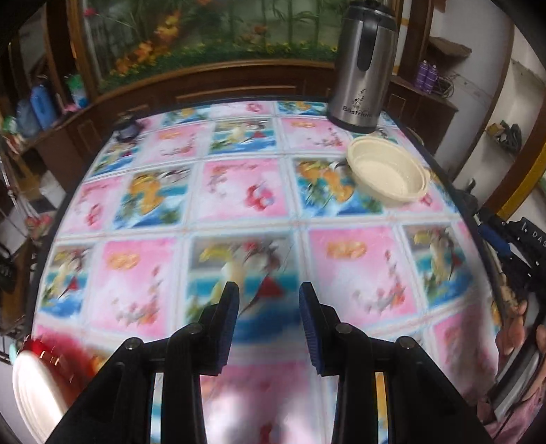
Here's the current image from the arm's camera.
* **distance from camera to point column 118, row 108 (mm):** 910
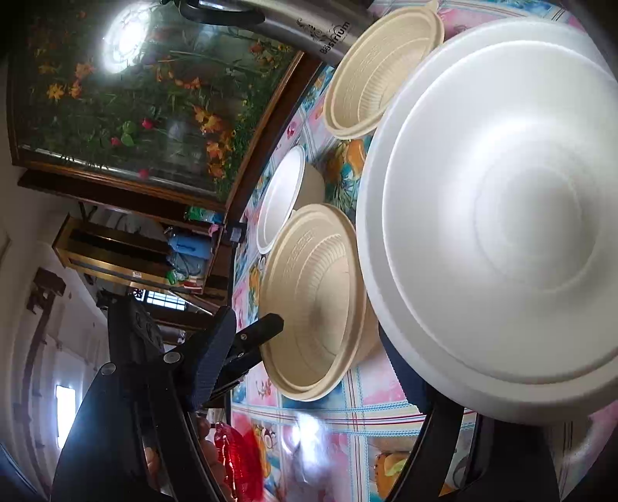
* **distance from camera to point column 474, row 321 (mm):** 75
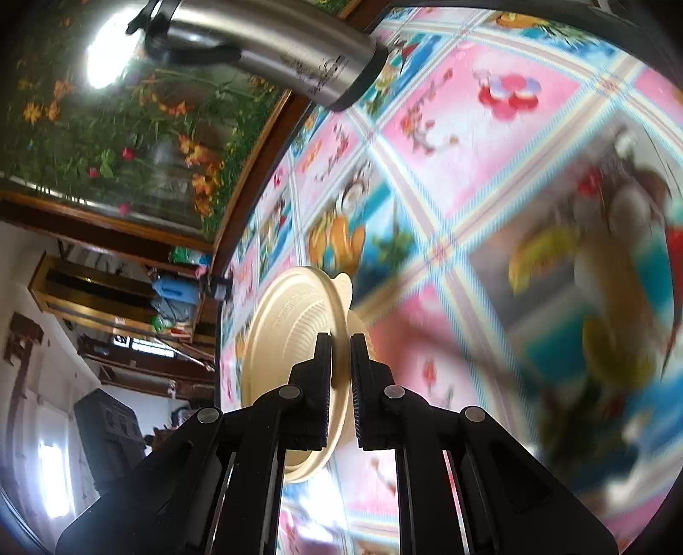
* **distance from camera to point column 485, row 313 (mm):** 104
